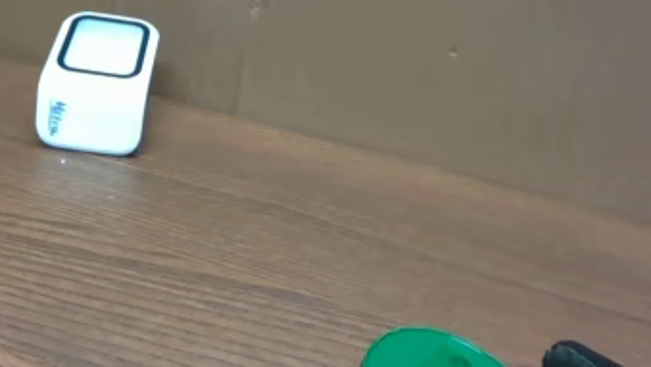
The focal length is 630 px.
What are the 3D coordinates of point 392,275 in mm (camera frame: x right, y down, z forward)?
(46, 65, 458)

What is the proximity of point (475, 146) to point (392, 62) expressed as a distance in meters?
0.11

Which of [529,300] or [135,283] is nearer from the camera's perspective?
[135,283]

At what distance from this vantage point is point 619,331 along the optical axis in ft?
1.52

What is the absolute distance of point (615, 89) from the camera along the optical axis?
0.57 meters

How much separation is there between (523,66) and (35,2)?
502mm

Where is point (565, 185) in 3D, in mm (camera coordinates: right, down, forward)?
(221, 0, 618)

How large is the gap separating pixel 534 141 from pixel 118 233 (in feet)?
1.28

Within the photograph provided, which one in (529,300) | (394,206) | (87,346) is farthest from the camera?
(394,206)

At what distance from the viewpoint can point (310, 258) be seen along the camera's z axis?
17.84 inches

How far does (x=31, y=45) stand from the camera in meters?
0.66

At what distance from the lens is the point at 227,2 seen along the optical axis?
1.962 feet

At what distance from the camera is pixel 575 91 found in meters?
0.58

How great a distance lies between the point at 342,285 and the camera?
0.43 metres

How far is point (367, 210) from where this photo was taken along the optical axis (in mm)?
535

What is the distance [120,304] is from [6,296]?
66 mm

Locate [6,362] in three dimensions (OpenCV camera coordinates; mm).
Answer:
(-164, 92, 307)

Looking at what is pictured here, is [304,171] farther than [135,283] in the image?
Yes

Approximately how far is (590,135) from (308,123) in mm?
259

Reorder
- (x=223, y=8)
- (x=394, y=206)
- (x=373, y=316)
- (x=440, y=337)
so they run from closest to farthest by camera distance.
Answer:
(x=440, y=337), (x=373, y=316), (x=394, y=206), (x=223, y=8)

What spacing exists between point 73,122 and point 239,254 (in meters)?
0.19

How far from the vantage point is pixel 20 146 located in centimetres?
49.3

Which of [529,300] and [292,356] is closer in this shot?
[292,356]
